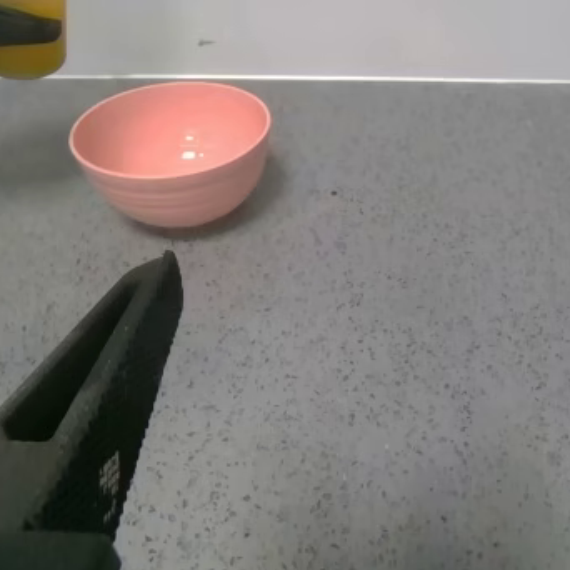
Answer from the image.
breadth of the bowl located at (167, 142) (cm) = 14
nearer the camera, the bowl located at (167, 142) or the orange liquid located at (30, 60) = orange liquid
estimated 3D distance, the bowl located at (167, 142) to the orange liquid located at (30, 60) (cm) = 11
